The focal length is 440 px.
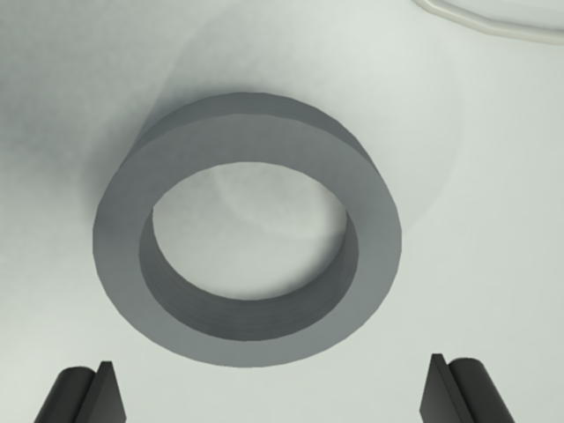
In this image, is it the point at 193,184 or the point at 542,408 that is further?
the point at 542,408

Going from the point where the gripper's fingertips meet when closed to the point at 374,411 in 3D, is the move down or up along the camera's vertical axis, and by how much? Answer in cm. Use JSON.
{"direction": "down", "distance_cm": 6.7}

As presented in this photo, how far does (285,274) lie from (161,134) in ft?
0.28

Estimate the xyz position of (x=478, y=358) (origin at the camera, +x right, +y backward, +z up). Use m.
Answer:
(0.098, -0.220, -0.073)

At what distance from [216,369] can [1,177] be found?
0.411 feet

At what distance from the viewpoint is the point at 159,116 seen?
15.1 cm

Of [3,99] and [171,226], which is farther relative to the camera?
[171,226]

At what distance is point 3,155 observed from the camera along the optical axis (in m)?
0.15

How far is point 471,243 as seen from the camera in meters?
0.18

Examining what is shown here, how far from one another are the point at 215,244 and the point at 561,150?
13.7 cm

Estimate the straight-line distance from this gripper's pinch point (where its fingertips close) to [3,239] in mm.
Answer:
131

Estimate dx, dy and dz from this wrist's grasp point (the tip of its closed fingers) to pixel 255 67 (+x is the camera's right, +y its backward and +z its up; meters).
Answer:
(-0.007, -0.044, 0.087)

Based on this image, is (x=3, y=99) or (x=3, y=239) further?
(x=3, y=239)

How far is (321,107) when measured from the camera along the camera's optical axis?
152 mm

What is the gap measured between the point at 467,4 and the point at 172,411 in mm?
222

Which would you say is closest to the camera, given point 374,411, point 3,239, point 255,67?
point 255,67

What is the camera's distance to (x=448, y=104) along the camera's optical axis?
0.15 meters

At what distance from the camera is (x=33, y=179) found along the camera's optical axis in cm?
16.0

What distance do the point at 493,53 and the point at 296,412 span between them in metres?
0.19

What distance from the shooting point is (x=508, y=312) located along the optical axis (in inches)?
8.09

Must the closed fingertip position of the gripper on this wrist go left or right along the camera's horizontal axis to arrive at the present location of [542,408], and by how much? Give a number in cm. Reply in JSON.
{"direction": "right", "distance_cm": 14.5}

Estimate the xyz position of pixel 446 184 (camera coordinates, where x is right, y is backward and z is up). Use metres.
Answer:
(0.063, -0.170, 0.010)

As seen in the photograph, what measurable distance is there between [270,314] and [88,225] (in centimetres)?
8.1

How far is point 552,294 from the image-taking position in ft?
0.66

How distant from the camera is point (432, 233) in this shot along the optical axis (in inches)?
7.13

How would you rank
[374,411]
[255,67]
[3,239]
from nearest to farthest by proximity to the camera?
[255,67], [3,239], [374,411]

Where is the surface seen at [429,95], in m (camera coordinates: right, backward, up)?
(0.051, -0.152, 0.040)
